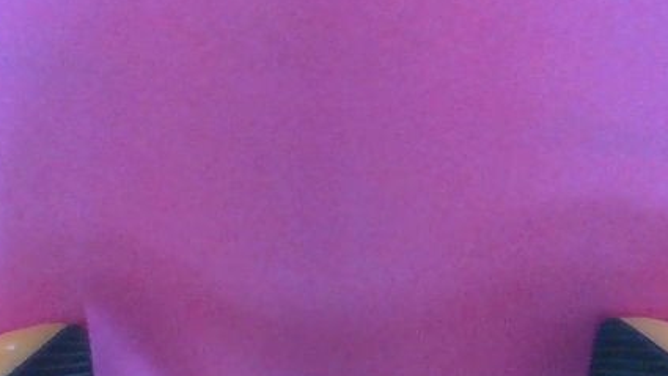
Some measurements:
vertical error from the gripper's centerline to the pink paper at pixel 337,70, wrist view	42 millimetres up.
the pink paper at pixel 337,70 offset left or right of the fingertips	1 millimetre to the left.
